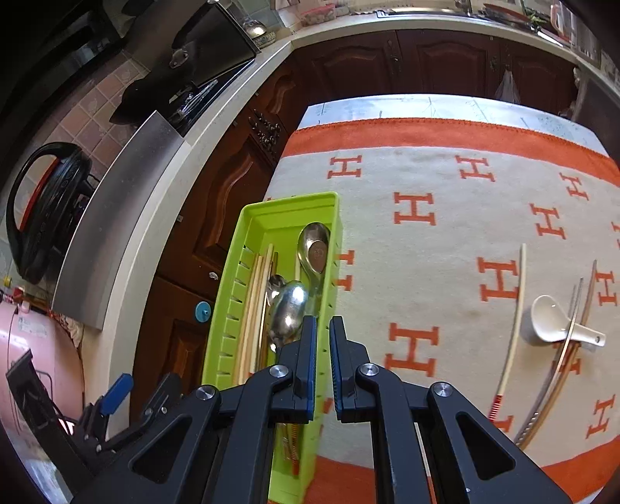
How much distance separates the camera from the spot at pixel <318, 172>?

roughly 31.6 centimeters

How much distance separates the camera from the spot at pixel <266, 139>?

roughly 51.1 centimeters

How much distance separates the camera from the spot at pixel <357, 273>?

roughly 23.8 centimeters

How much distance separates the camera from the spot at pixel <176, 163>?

roughly 30.4 centimeters

